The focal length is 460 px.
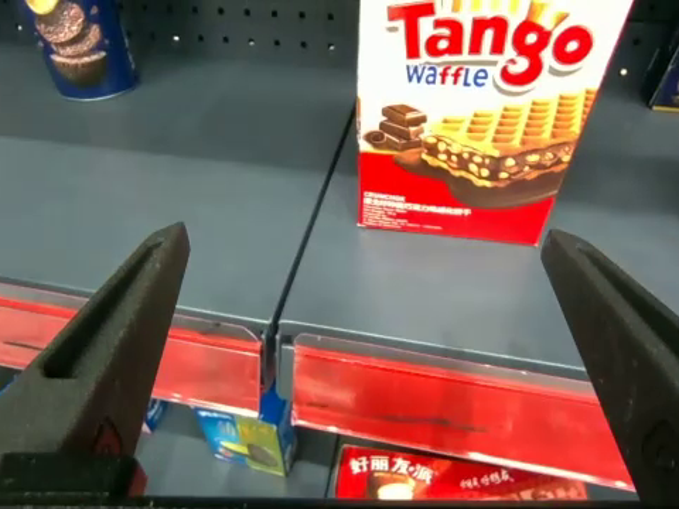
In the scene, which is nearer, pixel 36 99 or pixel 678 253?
pixel 678 253

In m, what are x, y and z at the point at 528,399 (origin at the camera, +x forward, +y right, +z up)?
(0.193, 0.078, -0.060)

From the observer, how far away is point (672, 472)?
0.076 m

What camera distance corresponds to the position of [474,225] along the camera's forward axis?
0.248 metres

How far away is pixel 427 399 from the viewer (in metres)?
0.202

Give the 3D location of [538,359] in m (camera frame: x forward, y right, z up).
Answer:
(0.202, 0.086, -0.046)

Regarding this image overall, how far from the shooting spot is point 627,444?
3.51 inches

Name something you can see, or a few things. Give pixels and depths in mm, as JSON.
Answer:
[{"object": "waffle box", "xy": [471, 120], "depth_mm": 207}]

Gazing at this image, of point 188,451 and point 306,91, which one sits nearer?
point 306,91

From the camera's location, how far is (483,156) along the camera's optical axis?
0.715 ft

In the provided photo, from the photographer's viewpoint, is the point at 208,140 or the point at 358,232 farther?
the point at 208,140

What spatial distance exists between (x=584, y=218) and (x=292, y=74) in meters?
0.256

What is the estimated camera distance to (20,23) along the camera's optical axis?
0.447 meters

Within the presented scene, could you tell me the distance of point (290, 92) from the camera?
0.372 m

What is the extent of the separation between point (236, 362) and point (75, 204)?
0.153 metres

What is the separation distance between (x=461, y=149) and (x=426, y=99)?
0.030 meters

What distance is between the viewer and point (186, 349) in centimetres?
21.9

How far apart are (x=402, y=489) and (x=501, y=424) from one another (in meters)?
0.294
